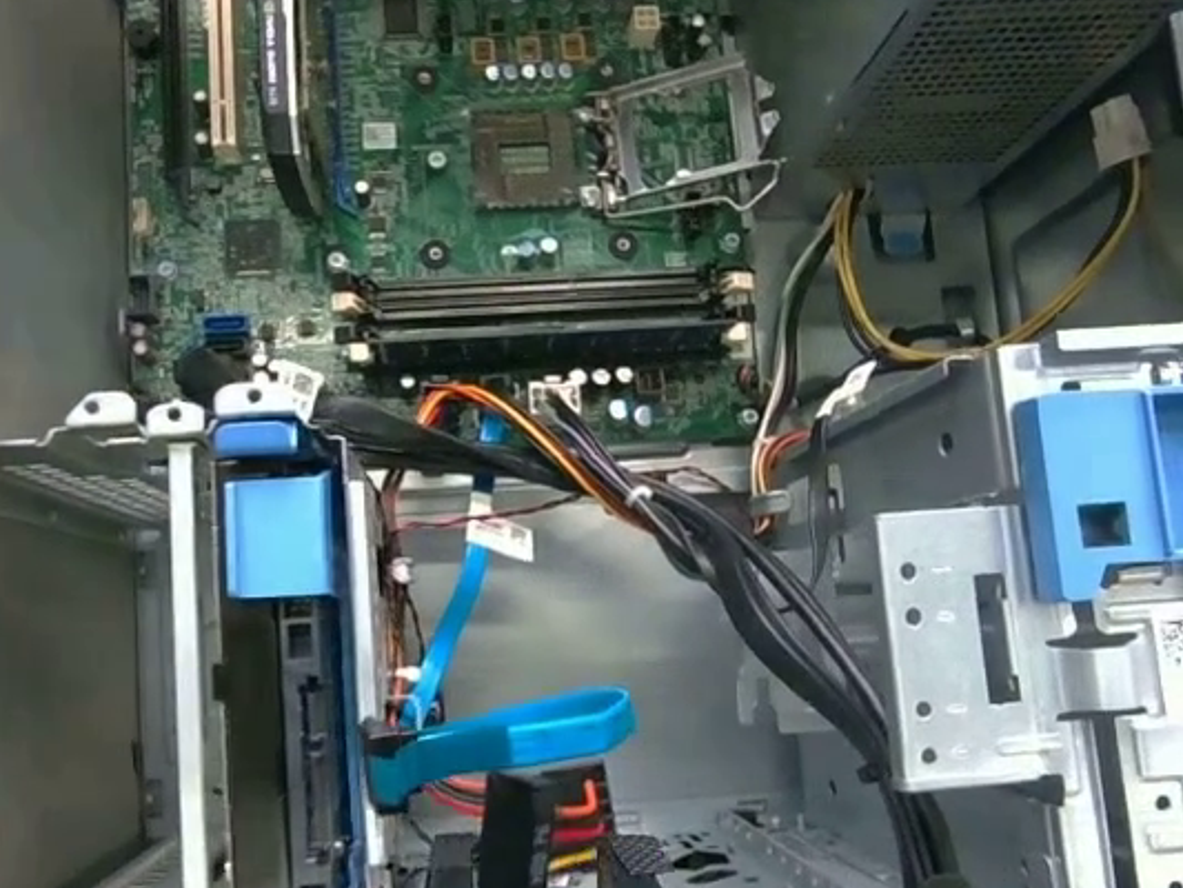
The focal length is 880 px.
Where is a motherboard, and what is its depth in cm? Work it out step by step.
Location: (396, 192)
Endpoints: (132, 217), (746, 217)
Span in the image = 746 - 132 = 614 px
Actual span ~ 24.8 cm
Depth = focal length * actual span / span in the image = 880 * 24.8 / 614 = 35.5 cm
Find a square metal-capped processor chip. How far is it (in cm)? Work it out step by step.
Location: (524, 149)
Endpoints: (473, 159), (575, 159)
Span in the image = 575 - 473 = 102 px
Actual span ~ 4.2 cm
Depth = focal length * actual span / span in the image = 880 * 4.2 / 102 = 36.2 cm
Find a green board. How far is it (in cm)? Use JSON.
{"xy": [225, 247], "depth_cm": 35.3}
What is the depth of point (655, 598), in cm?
35.9
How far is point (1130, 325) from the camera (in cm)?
28.1
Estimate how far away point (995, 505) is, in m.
0.203
